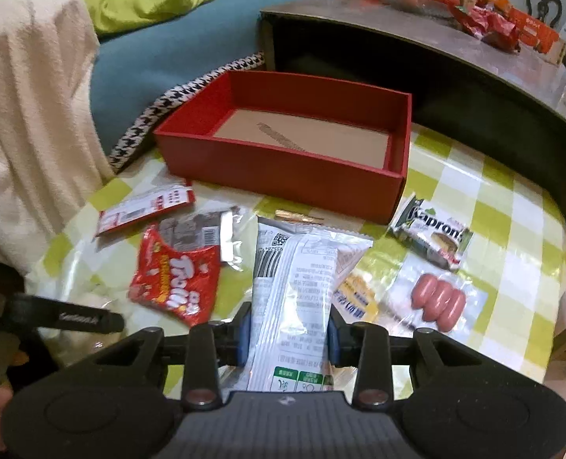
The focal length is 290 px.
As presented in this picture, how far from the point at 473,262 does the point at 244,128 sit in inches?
14.07

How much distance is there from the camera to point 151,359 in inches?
2.68

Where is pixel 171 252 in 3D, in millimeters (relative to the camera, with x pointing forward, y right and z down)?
(261, -105, 21)

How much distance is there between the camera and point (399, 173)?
0.843ft

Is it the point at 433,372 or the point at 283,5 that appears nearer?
the point at 433,372

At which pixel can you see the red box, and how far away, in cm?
[284,157], 27.9 cm

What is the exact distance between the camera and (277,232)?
0.15 meters

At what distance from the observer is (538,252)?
0.846 ft

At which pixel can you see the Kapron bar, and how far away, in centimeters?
(432,238), 26.7 centimeters

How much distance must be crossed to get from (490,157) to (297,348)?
43.5 centimetres

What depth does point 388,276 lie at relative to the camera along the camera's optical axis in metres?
0.27

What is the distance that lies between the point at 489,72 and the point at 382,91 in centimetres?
15.6

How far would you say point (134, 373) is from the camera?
58 mm

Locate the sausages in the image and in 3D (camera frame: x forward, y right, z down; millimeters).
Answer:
[438,301], at (232, 140, 64)

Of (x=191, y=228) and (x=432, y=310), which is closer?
(x=432, y=310)

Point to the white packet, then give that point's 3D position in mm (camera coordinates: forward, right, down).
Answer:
(298, 279), at (130, 7, 22)

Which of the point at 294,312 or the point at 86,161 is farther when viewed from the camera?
the point at 86,161

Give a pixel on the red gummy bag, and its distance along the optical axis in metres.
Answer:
(175, 281), 0.262 metres

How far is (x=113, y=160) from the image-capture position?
349mm

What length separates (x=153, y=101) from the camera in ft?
1.08

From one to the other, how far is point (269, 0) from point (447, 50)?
0.36 m

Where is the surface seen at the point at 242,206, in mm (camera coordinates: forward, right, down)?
(330, -46, -27)
